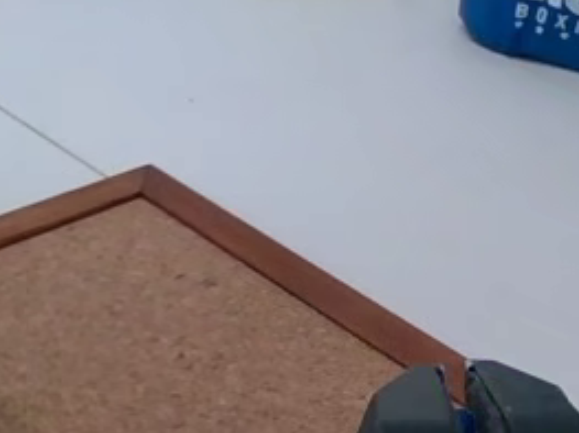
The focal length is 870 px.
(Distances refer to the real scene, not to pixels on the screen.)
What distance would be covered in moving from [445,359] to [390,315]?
2.9cm

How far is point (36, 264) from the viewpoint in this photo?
330 mm

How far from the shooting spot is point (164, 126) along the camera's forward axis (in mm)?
460

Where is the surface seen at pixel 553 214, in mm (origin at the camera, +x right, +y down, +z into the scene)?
(124, -1, 399)

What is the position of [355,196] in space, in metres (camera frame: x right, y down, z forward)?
(0.031, -0.009, 0.402)

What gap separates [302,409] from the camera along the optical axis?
265 mm

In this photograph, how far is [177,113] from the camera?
0.474 m

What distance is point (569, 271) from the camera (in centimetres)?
35.4

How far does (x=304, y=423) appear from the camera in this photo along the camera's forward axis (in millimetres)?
260

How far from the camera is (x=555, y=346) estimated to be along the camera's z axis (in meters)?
0.310

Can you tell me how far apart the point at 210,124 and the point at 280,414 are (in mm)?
232

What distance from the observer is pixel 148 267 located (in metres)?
0.332

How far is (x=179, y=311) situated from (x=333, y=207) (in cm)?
11.0

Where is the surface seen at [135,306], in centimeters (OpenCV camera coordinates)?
(-5.4, 3.2, 31.0)

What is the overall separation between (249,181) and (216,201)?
0.077 feet

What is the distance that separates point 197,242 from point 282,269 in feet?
0.130

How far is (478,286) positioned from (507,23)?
0.286 meters

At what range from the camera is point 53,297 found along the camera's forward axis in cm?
31.2
